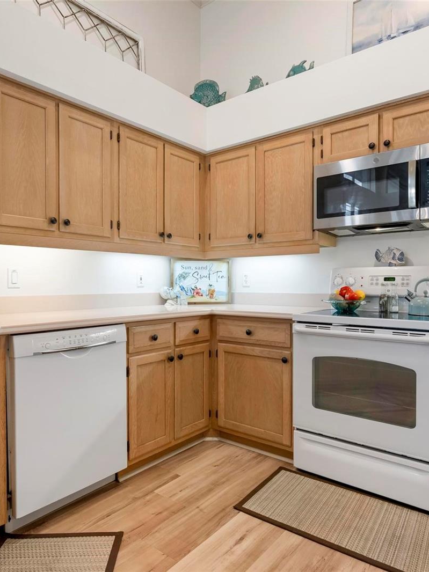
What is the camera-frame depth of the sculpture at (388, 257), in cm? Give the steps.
Edge pixels: (374, 256), (406, 256)
True span across the line of sight ≈ 21.3 cm
Apparent span = 406 − 374 = 32 px
Focal length ≈ 380 px
Distance from the camera = focal length × true span / apparent span = 380 × 21.3 / 32 = 252.9 cm
